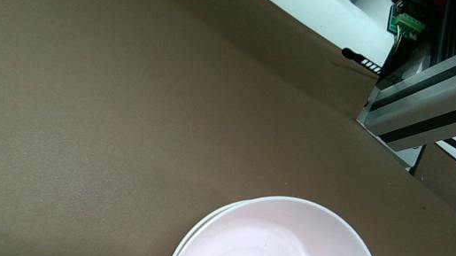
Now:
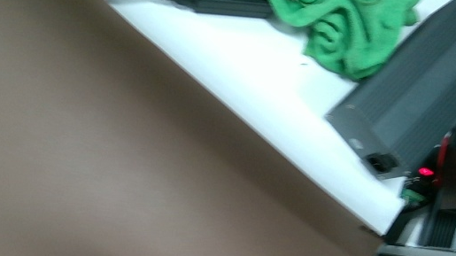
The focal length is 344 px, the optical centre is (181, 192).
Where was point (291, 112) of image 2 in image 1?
out of view
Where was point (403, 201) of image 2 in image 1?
[394, 37]
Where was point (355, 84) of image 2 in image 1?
out of view
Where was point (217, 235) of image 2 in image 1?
[98, 72]
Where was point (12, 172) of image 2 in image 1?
out of view
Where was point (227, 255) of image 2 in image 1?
[120, 108]
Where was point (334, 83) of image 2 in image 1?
out of view
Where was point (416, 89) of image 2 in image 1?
out of view
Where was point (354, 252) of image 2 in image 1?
[337, 104]
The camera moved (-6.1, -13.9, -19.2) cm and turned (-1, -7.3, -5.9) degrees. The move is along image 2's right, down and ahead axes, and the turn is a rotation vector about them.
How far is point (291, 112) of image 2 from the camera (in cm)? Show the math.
In image 1: out of view, so can't triangulate
Depth ≈ 45.6 cm
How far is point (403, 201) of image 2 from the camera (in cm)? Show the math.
In image 1: (394, 37)
Lens distortion: small
With the camera's turn undone = (394, 37) rotated by (1, 7.3, 5.9) degrees = (480, 42)
Parallax in y = 42 - 201 = -159 px
Pixels from centre = 42 - 192 = -150 px
Depth = (focal length × move down - pixels from centre × move ahead) / parallax = (344 × (-13.9) - (-150) × (-19.2)) / (-159) = (-4781.6 - 2880) / (-159) = -7661.6 / (-159) = 48.2 cm
